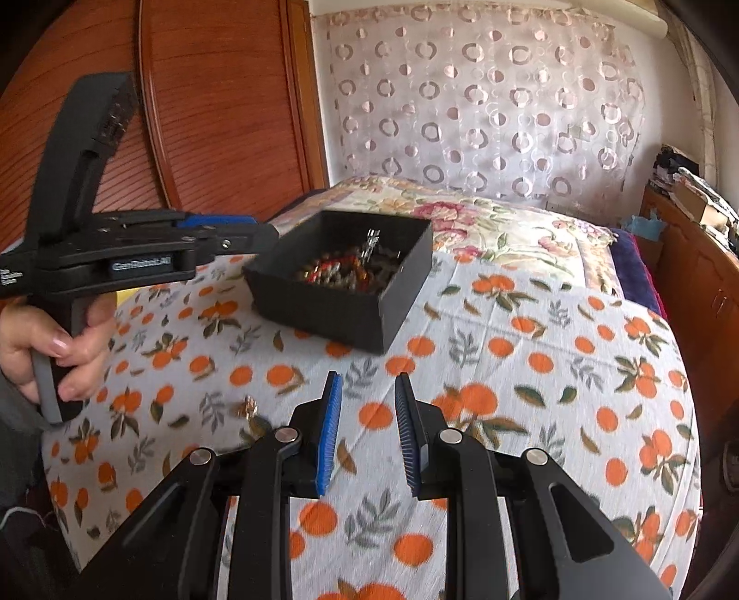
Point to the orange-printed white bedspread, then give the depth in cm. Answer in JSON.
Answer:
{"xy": [531, 369], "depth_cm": 18.3}

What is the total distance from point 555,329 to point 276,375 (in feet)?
0.768

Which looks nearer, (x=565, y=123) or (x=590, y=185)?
(x=565, y=123)

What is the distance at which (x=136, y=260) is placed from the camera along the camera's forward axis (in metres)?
0.087

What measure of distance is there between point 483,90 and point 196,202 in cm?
179.7

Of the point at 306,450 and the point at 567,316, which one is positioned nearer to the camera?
the point at 306,450

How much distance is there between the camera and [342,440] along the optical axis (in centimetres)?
16.0

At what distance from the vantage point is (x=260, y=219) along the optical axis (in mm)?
1129

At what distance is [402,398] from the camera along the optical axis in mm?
104

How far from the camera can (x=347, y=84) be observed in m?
1.663

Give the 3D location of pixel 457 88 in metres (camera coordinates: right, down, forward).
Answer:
(0.594, -1.492, 1.397)

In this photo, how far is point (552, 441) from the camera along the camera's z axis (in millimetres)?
138

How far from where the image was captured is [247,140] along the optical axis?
36.08 inches

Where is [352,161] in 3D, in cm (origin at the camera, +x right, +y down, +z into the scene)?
(-12.7, -122.7, 210.3)

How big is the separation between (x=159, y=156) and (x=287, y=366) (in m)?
0.893

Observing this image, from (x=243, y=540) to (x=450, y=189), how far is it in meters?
2.198

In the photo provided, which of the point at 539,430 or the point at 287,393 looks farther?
the point at 287,393

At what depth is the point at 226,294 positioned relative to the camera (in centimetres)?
29.4
